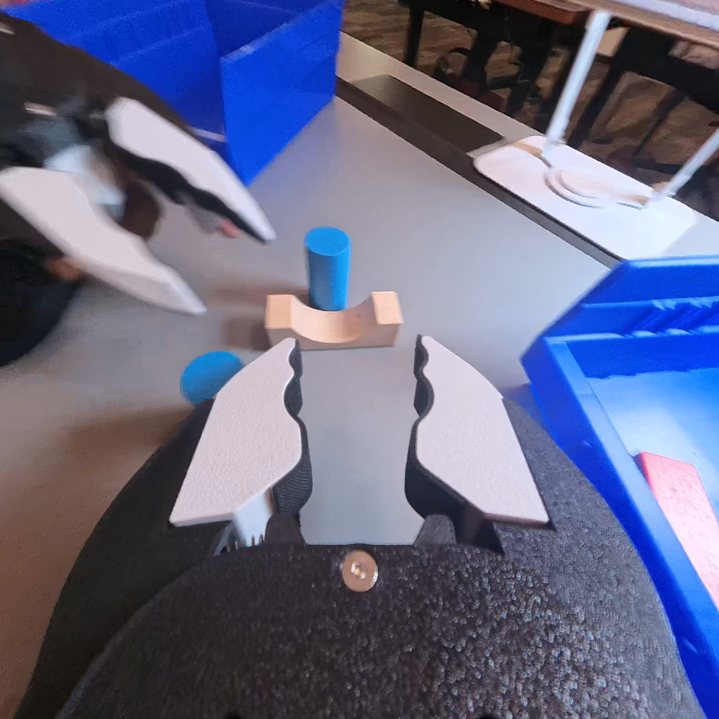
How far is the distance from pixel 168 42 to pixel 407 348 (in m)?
0.508

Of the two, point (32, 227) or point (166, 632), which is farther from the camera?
point (32, 227)

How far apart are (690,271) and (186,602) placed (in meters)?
0.229

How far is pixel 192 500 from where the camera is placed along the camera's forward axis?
6.4cm

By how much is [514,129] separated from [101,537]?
24.04 inches

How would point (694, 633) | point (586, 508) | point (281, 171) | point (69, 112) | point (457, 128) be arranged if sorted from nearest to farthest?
point (586, 508) → point (694, 633) → point (69, 112) → point (281, 171) → point (457, 128)

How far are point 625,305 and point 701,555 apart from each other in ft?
0.426

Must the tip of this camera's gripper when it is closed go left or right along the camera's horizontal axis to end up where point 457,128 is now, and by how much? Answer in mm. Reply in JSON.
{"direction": "right", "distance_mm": 141}

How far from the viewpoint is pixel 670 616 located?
120 millimetres

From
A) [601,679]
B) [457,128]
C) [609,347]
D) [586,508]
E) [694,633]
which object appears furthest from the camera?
[457,128]

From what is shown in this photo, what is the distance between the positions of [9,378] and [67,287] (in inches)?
2.92

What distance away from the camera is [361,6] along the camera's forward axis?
3.578 meters

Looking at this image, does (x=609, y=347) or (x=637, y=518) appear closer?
(x=637, y=518)

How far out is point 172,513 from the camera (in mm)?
62

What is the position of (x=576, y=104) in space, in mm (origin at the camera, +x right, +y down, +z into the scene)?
(1772, -2087, 2467)

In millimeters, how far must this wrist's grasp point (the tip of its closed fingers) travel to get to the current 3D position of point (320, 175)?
290

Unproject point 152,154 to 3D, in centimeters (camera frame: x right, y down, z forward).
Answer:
(-10.6, -10.6, 15.5)

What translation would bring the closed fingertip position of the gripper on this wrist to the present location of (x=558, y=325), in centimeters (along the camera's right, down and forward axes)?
(11.3, -1.1, 2.7)

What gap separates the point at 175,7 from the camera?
380 millimetres

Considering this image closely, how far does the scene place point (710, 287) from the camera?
16.0 cm

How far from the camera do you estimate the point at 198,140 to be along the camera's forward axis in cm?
16.6

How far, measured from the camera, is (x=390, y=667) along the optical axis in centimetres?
4.0

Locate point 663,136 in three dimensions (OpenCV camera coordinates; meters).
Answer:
(2.214, -1.624, 2.201)

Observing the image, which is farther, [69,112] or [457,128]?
[457,128]

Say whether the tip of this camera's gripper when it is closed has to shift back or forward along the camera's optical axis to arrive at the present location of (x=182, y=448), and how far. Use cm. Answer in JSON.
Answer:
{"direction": "back", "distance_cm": 6.8}

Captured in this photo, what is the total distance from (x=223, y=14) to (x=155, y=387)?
0.539 metres

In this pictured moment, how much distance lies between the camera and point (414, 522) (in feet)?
0.559
